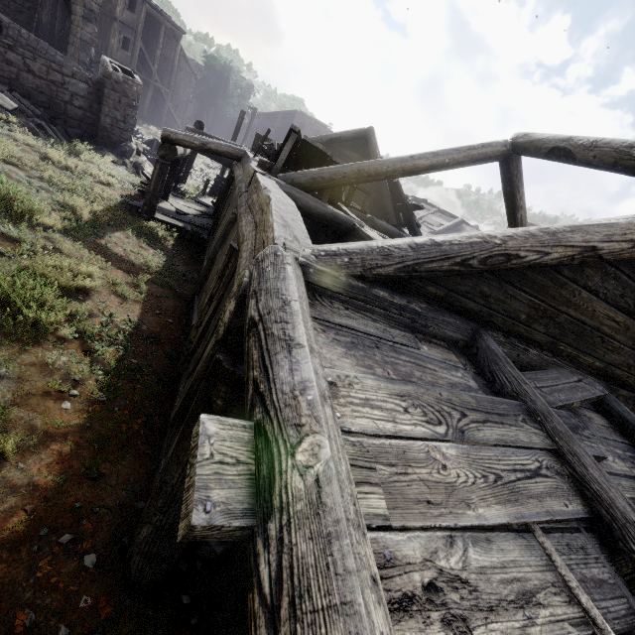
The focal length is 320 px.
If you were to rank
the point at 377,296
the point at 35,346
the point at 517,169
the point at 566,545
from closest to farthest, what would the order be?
the point at 566,545 < the point at 377,296 < the point at 35,346 < the point at 517,169

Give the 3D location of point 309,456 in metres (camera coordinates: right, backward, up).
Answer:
(-0.03, -1.19, -0.52)

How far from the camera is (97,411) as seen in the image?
4203mm

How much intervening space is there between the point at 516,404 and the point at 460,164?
6.16m

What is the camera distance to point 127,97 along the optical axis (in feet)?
45.1

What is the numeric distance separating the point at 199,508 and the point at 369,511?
68cm

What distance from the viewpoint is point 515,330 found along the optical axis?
348 centimetres

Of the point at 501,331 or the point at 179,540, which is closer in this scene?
the point at 179,540

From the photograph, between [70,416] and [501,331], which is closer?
[501,331]

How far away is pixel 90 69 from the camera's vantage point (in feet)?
57.2

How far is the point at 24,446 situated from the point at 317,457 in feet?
13.3

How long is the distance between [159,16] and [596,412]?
4182cm

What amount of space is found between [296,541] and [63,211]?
30.8ft

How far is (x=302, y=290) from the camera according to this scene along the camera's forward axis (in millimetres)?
2137

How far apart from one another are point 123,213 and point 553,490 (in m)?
11.1

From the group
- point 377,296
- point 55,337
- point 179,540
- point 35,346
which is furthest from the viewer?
point 55,337

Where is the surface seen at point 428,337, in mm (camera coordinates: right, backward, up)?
(1034, -2969, -190)

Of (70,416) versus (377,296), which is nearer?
(377,296)

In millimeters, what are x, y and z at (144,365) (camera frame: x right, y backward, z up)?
(-2795, -5125, -777)

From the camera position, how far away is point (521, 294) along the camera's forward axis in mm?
3172

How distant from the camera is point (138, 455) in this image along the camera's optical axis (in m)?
4.02

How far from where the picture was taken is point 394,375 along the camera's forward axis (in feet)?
7.15

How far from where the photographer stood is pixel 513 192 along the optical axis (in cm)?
759
